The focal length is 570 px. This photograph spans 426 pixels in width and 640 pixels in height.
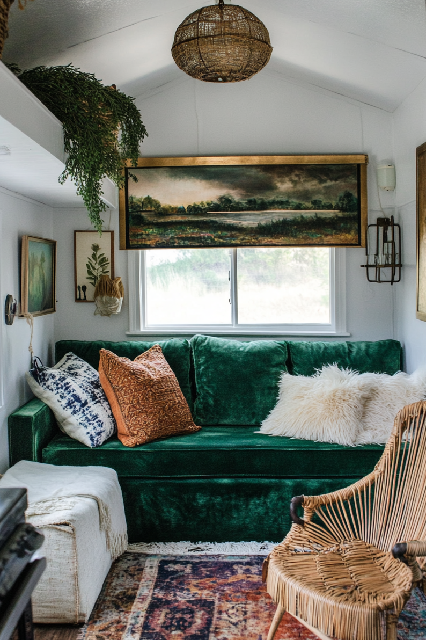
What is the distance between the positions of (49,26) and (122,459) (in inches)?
83.2

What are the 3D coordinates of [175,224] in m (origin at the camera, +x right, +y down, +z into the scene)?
(-0.26, -0.66, 3.94)

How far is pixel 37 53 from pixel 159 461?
211 centimetres

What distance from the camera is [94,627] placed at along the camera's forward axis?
7.55 feet

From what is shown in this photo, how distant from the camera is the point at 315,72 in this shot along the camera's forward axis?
12.0ft

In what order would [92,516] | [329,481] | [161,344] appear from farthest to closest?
[161,344]
[329,481]
[92,516]

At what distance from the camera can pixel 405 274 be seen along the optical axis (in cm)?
367

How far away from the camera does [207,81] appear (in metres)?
2.61

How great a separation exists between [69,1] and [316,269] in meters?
2.32

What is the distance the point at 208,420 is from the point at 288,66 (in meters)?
2.34

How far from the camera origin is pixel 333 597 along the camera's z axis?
6.16ft

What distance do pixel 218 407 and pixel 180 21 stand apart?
87.5 inches

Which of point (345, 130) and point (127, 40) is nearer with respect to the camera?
point (127, 40)

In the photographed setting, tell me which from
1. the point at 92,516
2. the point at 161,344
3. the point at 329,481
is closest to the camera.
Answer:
the point at 92,516

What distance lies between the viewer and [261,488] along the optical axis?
3.01 meters

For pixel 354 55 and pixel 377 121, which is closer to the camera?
pixel 354 55

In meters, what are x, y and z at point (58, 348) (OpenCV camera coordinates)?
(-1.04, 0.19, 3.83)

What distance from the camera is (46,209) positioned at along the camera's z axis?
389 cm

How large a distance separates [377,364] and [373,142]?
1.53 meters

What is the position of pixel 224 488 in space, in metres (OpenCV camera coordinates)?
(0.06, 0.90, 3.01)

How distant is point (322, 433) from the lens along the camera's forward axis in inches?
122

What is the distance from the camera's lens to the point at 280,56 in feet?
11.8

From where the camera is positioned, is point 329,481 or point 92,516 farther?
point 329,481
